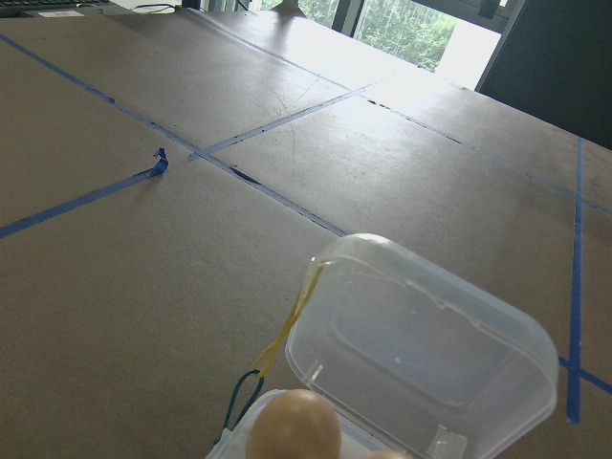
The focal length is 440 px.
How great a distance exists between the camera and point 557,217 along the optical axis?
23.45 inches

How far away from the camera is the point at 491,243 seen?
1.607 feet

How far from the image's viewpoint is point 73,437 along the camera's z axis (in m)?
0.22

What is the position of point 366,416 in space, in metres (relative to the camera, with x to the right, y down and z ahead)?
(0.035, 0.107, 0.259)

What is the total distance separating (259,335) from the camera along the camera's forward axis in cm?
29.9

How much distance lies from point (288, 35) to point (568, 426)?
89.9cm

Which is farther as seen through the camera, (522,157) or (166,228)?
(522,157)

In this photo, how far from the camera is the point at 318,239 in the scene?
407 millimetres

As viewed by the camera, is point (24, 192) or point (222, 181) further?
point (222, 181)

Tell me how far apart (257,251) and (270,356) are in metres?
0.10

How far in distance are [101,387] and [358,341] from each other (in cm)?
14.2

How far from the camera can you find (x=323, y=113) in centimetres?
66.5

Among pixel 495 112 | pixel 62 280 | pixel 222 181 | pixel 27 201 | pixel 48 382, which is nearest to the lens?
pixel 48 382

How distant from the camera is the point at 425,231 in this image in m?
0.47

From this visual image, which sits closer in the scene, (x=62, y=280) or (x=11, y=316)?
(x=11, y=316)

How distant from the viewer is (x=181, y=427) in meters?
0.23

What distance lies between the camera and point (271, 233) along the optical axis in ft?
1.29

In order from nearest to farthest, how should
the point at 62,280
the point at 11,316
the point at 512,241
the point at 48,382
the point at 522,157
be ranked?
the point at 48,382
the point at 11,316
the point at 62,280
the point at 512,241
the point at 522,157

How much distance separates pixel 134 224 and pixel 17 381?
149 millimetres

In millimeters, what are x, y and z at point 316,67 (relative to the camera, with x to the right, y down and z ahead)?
(20, -313, 846)

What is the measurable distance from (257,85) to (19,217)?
0.44m

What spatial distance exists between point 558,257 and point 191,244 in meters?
0.41

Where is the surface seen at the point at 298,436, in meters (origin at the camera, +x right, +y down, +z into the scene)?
(-0.003, 0.087, 0.189)
